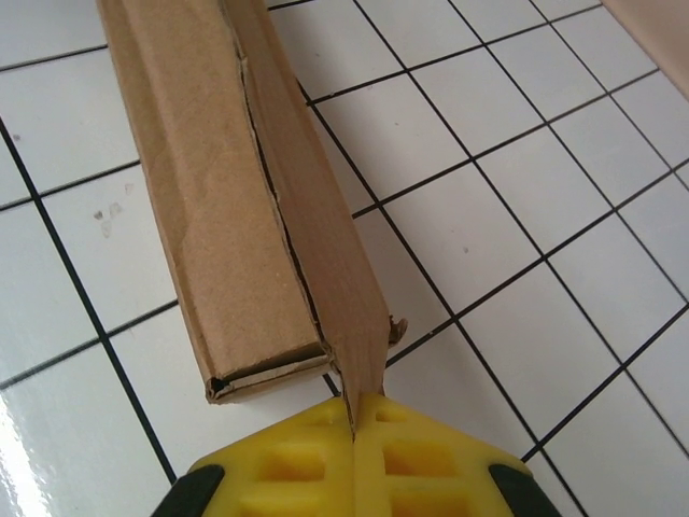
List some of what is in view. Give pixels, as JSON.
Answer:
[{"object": "paper box", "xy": [231, 205]}]

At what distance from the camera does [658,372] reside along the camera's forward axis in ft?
1.069

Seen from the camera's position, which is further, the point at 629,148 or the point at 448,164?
the point at 629,148

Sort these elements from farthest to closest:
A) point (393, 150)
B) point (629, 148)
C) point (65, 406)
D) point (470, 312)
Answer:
point (629, 148) > point (393, 150) > point (470, 312) > point (65, 406)

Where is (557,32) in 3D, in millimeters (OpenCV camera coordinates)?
(227, -246, 449)

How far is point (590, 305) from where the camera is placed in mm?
332

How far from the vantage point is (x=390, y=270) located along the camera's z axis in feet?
0.986

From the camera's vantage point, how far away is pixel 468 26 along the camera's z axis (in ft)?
1.366

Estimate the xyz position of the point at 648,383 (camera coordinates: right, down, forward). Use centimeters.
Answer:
(23.1, 9.2, 32.0)

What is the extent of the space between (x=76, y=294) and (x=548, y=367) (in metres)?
0.313

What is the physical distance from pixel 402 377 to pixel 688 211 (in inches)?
13.24

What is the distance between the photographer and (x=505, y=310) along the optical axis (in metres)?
0.312

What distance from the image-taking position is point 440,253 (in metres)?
0.316

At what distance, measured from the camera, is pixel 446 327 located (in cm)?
29.6

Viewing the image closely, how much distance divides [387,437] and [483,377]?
24.1 cm

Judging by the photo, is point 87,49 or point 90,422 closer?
point 90,422

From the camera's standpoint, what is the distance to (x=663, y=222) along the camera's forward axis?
38.6 centimetres
